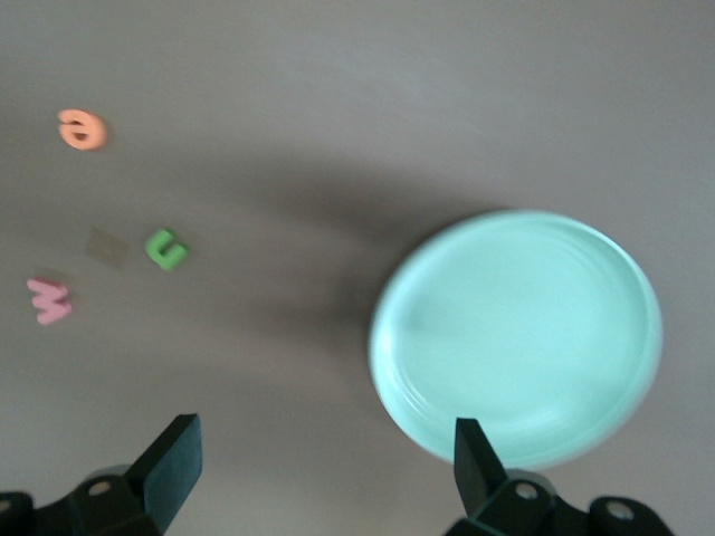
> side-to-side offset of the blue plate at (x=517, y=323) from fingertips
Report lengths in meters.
0.128 m right
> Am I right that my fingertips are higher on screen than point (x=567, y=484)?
yes
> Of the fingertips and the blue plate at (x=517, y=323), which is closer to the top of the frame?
the blue plate at (x=517, y=323)
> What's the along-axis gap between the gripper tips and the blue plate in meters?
0.154 m
